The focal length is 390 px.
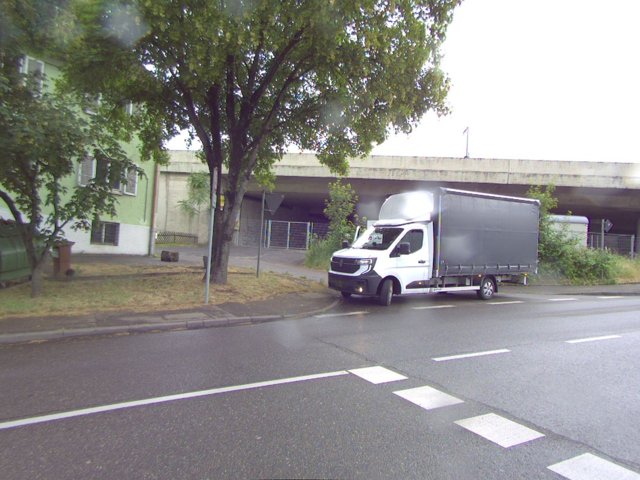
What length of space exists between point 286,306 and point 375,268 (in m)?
2.71

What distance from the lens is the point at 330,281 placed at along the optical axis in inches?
438

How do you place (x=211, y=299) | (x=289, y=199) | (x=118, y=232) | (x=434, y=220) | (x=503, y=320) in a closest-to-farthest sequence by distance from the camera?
1. (x=503, y=320)
2. (x=211, y=299)
3. (x=434, y=220)
4. (x=118, y=232)
5. (x=289, y=199)

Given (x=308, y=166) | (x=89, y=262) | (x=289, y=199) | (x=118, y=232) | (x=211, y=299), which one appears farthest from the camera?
(x=289, y=199)

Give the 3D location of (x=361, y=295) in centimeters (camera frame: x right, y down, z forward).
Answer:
(120, 156, 1162)

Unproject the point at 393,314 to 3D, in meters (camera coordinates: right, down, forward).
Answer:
(2.02, 1.98, 11.00)

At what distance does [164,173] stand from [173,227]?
4480 millimetres

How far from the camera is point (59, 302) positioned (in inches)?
316

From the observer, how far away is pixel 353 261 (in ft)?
34.9

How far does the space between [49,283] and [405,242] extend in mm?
9158

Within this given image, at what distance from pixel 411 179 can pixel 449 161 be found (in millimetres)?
3088

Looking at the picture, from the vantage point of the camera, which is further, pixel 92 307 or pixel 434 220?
pixel 434 220

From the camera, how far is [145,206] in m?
17.6

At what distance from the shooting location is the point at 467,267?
1230 cm

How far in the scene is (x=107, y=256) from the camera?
14.7 m

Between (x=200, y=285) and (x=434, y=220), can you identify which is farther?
(x=434, y=220)

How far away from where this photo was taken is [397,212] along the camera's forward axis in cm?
1182

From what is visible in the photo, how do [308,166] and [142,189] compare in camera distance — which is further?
[308,166]

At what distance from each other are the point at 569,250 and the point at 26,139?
21.4 metres

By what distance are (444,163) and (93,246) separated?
23.9 meters

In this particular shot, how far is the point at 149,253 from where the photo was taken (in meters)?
17.7

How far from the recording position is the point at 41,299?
26.7 feet

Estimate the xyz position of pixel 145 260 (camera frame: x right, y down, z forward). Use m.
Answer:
(-6.51, 0.73, 14.32)
